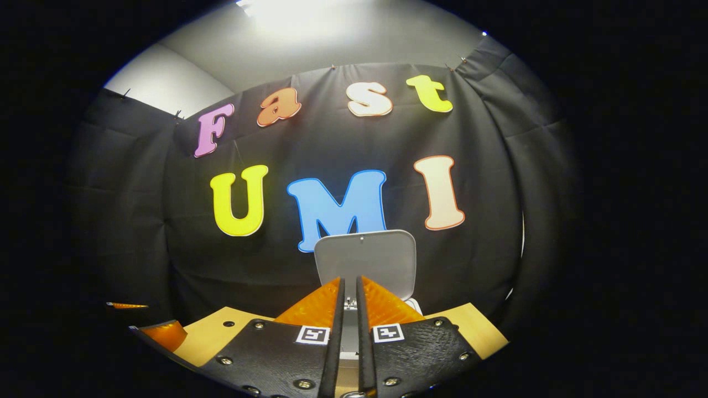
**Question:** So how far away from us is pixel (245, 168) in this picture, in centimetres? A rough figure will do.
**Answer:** 61 cm

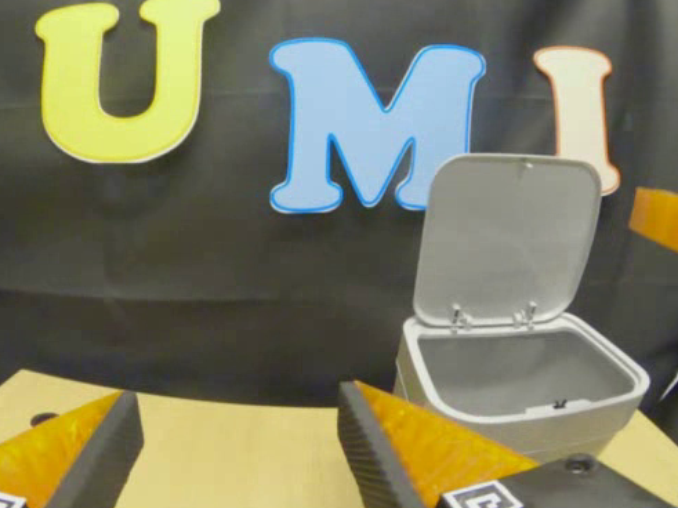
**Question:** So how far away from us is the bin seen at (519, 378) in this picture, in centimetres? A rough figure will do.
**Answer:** 53 cm

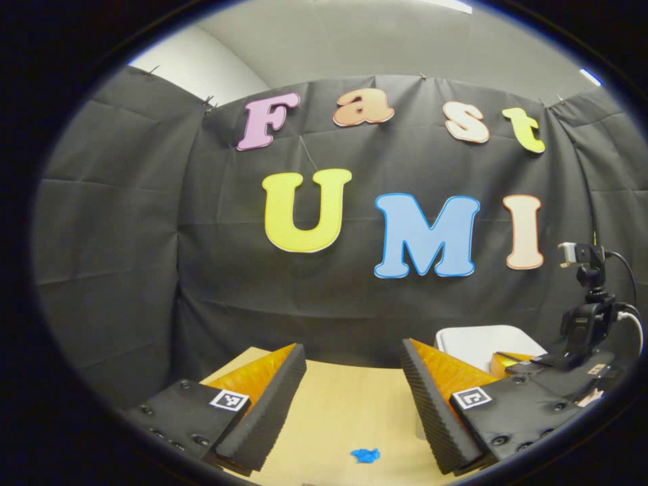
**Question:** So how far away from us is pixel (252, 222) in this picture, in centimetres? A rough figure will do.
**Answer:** 81 cm

